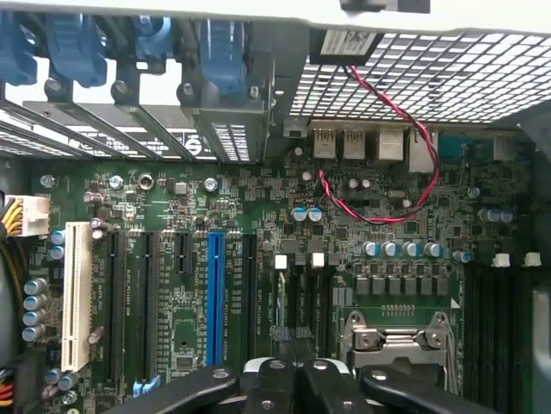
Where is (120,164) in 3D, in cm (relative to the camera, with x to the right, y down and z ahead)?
(-9.6, -2.9, 21.1)

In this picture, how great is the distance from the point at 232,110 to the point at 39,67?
5.9 cm

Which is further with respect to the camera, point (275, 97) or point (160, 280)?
point (160, 280)

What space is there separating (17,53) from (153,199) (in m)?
0.125

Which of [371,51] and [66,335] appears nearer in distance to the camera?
[371,51]

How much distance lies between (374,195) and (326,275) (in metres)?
0.060

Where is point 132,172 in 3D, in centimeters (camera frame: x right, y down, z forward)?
(-8.9, -2.4, 21.2)

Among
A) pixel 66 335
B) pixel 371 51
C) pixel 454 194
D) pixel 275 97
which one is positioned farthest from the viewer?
pixel 454 194

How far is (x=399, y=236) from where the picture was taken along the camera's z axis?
8.64 inches

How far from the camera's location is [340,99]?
15.3cm

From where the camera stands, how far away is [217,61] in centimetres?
9.3

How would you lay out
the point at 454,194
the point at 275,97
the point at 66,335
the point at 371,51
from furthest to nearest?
the point at 454,194 > the point at 66,335 > the point at 275,97 > the point at 371,51

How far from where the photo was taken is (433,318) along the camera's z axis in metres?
0.219

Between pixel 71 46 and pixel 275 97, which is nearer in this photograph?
pixel 71 46

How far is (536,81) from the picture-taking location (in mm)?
127

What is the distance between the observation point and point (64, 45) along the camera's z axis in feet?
0.296

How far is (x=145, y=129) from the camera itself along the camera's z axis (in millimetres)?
135

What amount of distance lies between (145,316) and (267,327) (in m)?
0.075

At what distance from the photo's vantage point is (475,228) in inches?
8.73

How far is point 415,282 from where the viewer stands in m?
0.213

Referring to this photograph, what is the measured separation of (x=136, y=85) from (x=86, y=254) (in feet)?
0.447

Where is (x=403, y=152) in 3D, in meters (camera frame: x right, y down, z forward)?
(0.075, -0.034, 0.196)

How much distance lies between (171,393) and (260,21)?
8.5cm
